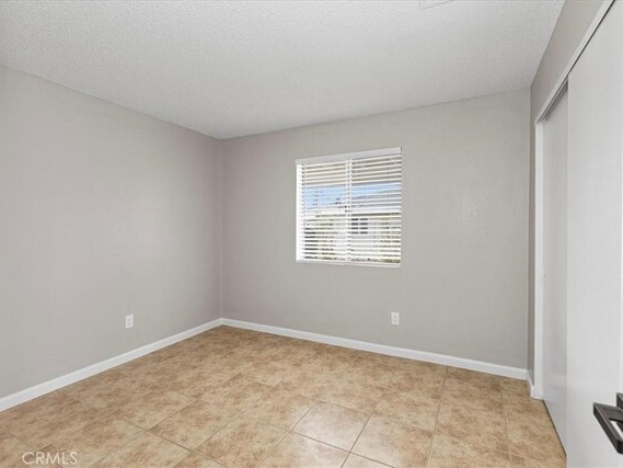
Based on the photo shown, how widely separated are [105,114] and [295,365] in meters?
3.05

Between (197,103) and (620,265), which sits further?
(197,103)

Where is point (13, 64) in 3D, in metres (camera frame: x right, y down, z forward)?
(-2.22, -1.27, 2.33)

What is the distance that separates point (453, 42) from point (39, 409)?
155 inches

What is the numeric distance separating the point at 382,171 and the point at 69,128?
2.98 m

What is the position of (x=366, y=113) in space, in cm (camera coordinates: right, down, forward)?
(58, -129, 336)

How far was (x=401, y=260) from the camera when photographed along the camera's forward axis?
3.29 m

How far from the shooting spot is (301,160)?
12.6ft

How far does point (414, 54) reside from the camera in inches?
87.9

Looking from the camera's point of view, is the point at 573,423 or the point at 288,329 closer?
the point at 573,423

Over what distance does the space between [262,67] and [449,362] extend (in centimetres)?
314

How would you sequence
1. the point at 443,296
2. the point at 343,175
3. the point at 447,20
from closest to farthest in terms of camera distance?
the point at 447,20 < the point at 443,296 < the point at 343,175

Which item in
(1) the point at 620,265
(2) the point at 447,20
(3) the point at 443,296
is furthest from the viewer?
(3) the point at 443,296

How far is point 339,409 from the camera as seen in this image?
2.34 metres

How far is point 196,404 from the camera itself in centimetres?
240

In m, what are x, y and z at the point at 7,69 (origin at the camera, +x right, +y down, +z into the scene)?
(-2.30, -1.24, 2.37)

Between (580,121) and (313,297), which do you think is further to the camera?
(313,297)

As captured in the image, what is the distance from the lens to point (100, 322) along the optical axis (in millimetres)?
2973

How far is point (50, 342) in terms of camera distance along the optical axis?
2614 millimetres

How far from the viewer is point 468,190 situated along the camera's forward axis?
9.80 feet

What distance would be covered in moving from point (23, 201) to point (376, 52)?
2.90m

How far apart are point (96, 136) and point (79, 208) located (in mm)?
705

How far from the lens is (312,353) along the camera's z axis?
3.41 meters
